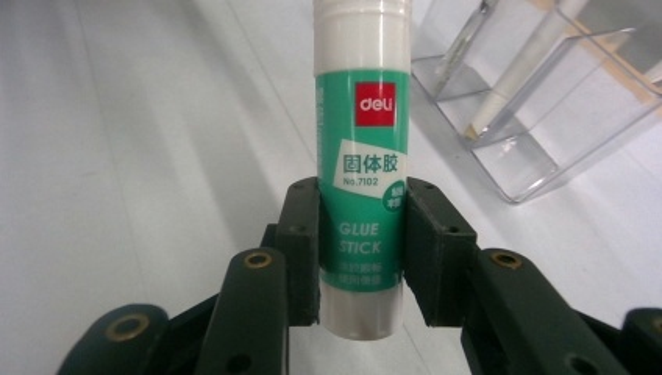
(1) I'm trying to figure out if the spot at (540, 110) or the spot at (38, 233) is closer to the camera. Which?
Solution: The spot at (38, 233).
(2) Depth of the pen holder located at (547, 117) from the viewer?
Solution: About 0.162 m.
(3) What's the distance from my viewpoint to the spot at (350, 49)?
Solution: About 0.081 m.
(4) What distance is the spot at (152, 328) from the camera at?
Solution: About 0.055 m.
(5) Which is the closer of the two, the spot at (628, 278) or the spot at (587, 64)?
Solution: The spot at (587, 64).
(6) At what distance from the camera does the spot at (386, 263) appear?
Solution: About 0.087 m.
